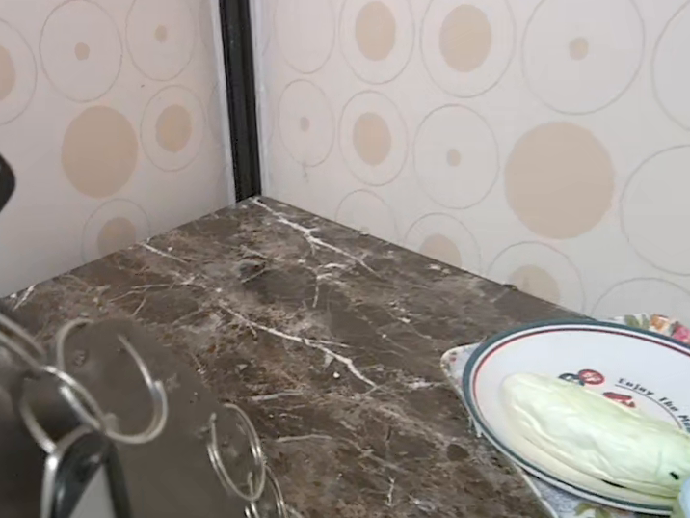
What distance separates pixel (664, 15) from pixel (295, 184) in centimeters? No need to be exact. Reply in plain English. The real-world distance between pixel (664, 15) and pixel (295, 184) is approximately 47 cm.
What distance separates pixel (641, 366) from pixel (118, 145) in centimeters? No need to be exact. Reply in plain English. The real-world distance between pixel (641, 366) and pixel (118, 145) is approximately 61 cm.
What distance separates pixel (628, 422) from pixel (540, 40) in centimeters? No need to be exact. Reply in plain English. The real-world distance between pixel (628, 422) and pixel (540, 40) is approximately 35 cm.
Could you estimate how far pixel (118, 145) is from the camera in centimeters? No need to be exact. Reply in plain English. The camera is separated from pixel (118, 145) by 80 cm.
